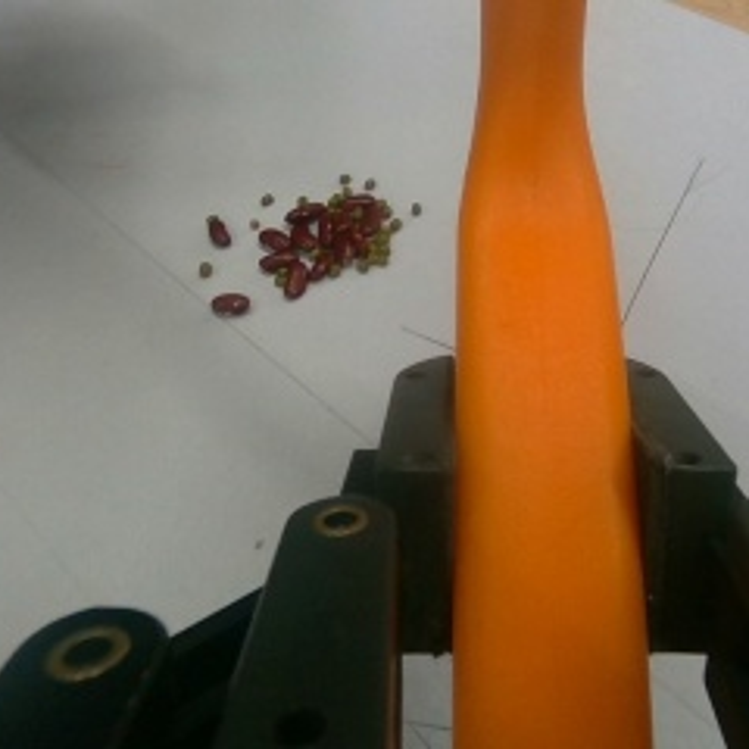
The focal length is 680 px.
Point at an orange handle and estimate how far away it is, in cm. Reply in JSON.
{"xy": [550, 647], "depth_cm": 7.4}
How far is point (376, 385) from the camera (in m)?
0.239
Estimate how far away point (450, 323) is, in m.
0.253
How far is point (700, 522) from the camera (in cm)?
7.6
